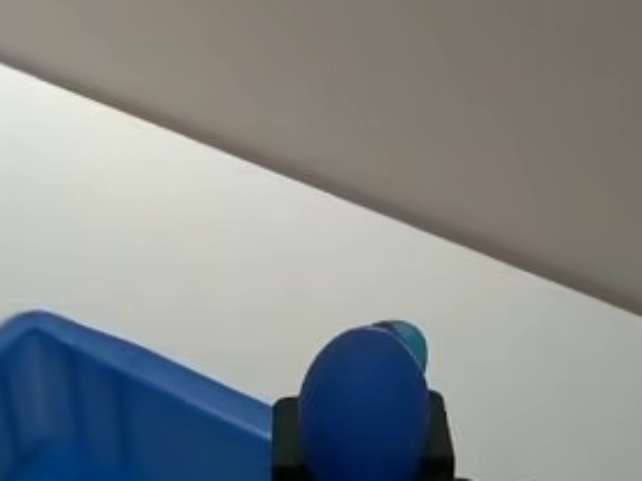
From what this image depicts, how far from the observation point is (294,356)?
0.46 metres

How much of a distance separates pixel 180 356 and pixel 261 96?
0.18 m

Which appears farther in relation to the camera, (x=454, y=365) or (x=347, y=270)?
(x=347, y=270)

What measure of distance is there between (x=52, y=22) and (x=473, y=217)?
30.5 cm

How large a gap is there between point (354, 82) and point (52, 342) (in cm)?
24.0

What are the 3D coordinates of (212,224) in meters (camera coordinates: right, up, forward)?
(-0.062, 0.010, 0.526)

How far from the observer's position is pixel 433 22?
478mm

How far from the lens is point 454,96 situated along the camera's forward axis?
1.632 feet

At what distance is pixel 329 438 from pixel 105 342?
22.9 centimetres

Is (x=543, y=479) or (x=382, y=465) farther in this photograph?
(x=543, y=479)

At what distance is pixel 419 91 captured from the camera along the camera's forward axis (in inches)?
19.91

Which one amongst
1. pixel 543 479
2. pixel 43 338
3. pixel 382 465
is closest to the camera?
pixel 382 465

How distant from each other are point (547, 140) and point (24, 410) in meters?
0.29

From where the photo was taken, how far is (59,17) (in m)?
0.60

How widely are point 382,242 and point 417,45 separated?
115 mm

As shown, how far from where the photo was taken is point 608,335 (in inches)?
19.29

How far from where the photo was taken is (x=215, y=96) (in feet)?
1.88

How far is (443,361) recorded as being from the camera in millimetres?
467

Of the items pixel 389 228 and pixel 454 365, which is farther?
pixel 389 228

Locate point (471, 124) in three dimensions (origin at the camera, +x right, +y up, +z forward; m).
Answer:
(0.083, 0.064, 0.502)

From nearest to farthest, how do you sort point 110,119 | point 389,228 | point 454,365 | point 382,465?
point 382,465
point 454,365
point 389,228
point 110,119

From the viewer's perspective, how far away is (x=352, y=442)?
0.15m

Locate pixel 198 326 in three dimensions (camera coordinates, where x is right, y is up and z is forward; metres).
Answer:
(-0.062, -0.043, 0.469)
